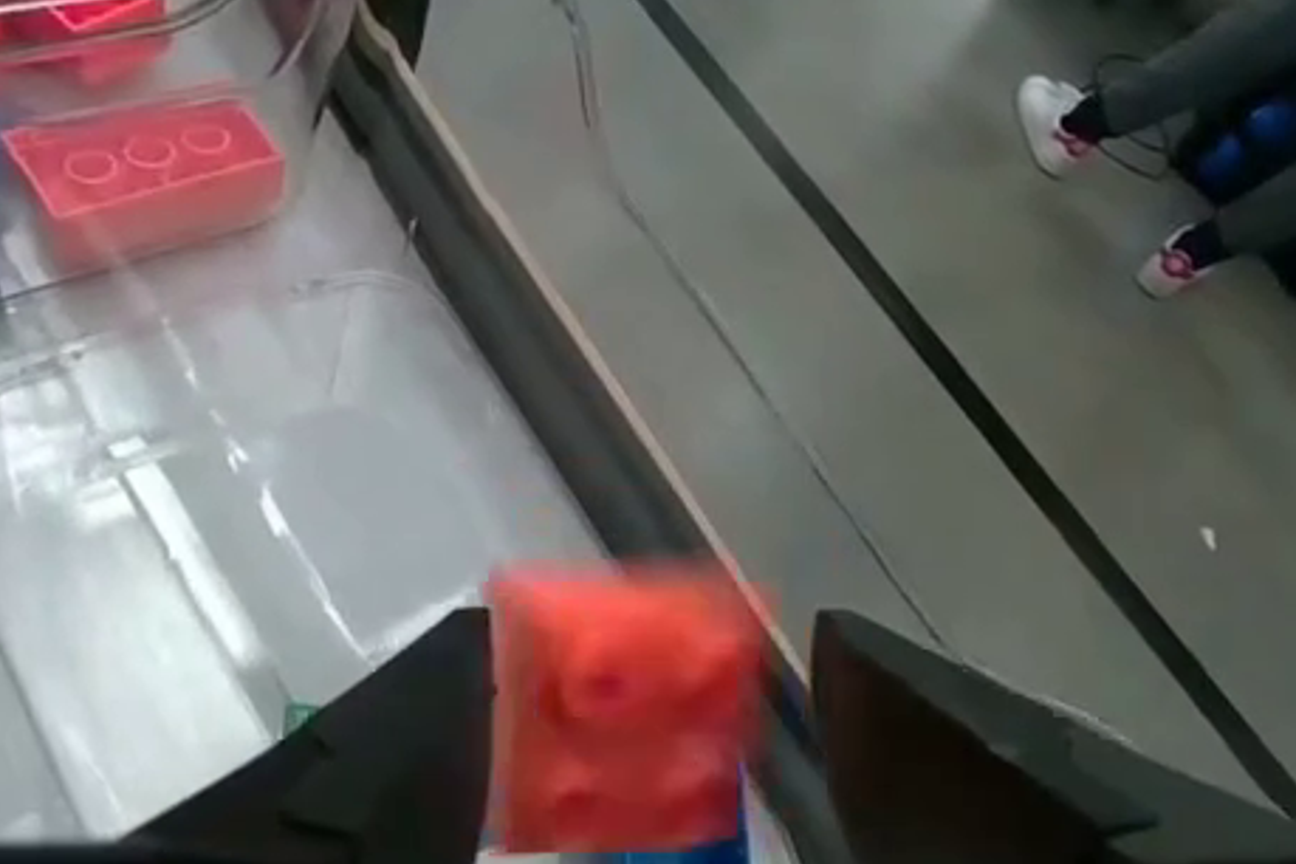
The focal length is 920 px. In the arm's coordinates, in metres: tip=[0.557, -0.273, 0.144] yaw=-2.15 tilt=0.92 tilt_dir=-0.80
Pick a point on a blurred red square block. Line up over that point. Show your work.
Blurred red square block: at (628, 704)
Where the gripper would land: (439, 853)
Gap right in the image ≈ -0.006 m (measured in the arm's xy plane; from this camera angle, the point appears right of the landing spot)
Gap up in the image ≈ -0.010 m (measured in the arm's xy plane; from this camera angle, the point appears above the landing spot)
Image right, in the arm's axes = (cos(yaw), sin(yaw)) = (cos(-2.15), sin(-2.15)) = (-0.547, -0.837)
Image up, in the arm's axes = (-sin(yaw), cos(yaw)) = (0.837, -0.547)
Move = gap right × image right + gap up × image up = -0.006 × (-0.547, -0.837) + (-0.010) × (0.837, -0.547) = (-0.005, 0.010) m
New position = tip + move = (0.557, -0.273) + (-0.005, 0.010) = (0.552, -0.263) m
Length of the move = √((-0.005)² + 0.010²) = 0.011 m
Lined up before moving (within 0.02 m)? 0.011 < 0.02, so yes
